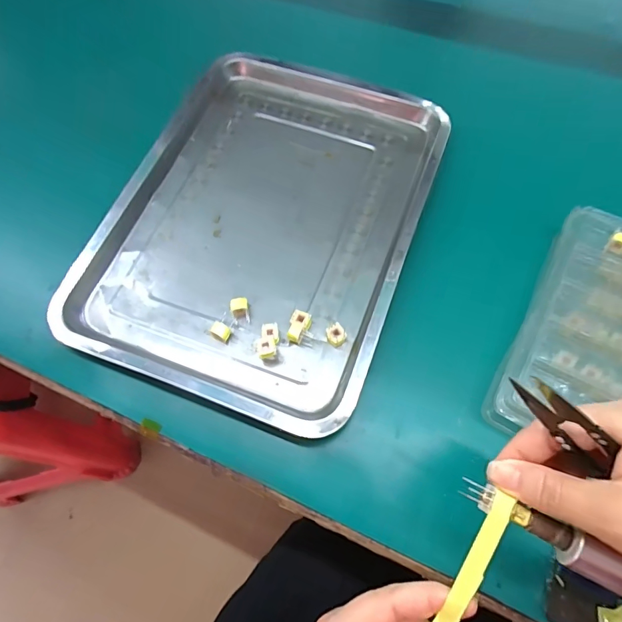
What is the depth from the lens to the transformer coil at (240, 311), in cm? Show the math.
Opposite edges: (240, 297), (239, 320)
Physical size across the view ≈ 2.1 cm
Apparent size = √((240 − 239)² + (320 − 297)²) = 23 px
Focal length ≈ 410 px
Depth = focal length × physical size ÷ apparent size = 410 × 2.1 ÷ 23 = 37.4 cm
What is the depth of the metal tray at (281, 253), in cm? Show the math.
Opposite edges: (310, 69), (193, 395)
Physical size across the view ≈ 35.0 cm
Apparent size = √((310 − 193)² + (395 − 69)²) = 346 px
Depth = focal length × physical size ÷ apparent size = 410 × 35.0 ÷ 346 = 41.5 cm
